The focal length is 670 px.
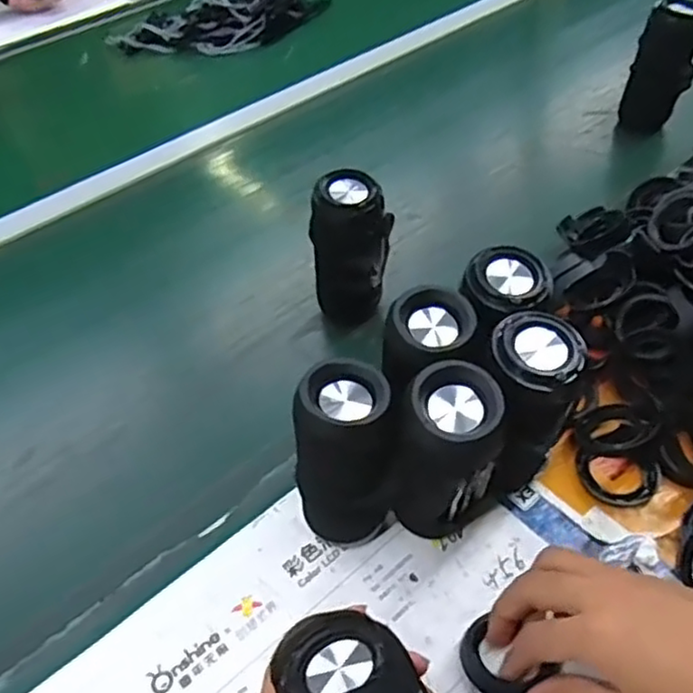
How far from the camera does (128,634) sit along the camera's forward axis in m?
0.474

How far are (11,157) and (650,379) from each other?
4.732 feet

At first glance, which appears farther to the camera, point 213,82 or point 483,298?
point 213,82

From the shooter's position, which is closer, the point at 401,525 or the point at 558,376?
the point at 558,376

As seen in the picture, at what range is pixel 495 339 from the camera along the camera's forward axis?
17.11 inches

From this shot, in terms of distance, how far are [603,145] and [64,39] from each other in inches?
43.32

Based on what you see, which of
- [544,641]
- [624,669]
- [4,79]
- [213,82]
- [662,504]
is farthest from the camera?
[4,79]

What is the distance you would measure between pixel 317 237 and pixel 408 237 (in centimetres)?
17.4

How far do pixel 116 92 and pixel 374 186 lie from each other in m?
1.114

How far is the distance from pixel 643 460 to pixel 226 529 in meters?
0.332

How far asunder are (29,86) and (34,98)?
0.026 metres

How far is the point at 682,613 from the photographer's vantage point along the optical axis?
0.344m

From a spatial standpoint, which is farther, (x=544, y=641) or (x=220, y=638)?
(x=220, y=638)

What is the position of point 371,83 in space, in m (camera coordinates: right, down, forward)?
(0.045, -0.474, 1.201)

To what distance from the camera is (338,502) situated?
0.464 meters

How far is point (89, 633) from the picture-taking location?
1.549 feet

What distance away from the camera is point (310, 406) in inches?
15.86

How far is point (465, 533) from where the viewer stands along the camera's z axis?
50.6 cm

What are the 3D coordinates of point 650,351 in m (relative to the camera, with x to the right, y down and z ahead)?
(0.253, 0.004, 0.555)

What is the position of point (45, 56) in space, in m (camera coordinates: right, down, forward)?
(-0.622, -0.600, 1.378)

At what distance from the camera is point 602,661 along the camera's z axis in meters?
0.353

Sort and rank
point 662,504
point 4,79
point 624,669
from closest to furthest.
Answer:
point 624,669 < point 662,504 < point 4,79

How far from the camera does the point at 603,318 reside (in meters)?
0.598
